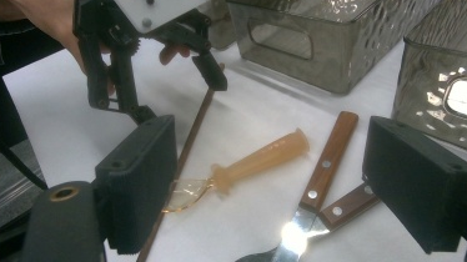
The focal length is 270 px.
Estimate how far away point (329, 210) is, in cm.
17.4
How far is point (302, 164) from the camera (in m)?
0.217
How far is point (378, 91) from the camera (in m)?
0.259
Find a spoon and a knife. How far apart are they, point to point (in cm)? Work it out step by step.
Spoon: at (289, 146), depth ≈ 21.9 cm
Knife: at (361, 198), depth ≈ 17.6 cm
Gap across the image ≈ 5.0 cm
Depth gap = 21.9 − 17.6 = 4.3 cm
Distance = √(gap across the image² + depth gap²) = √(5.0² + 4.3²) = 6.6 cm
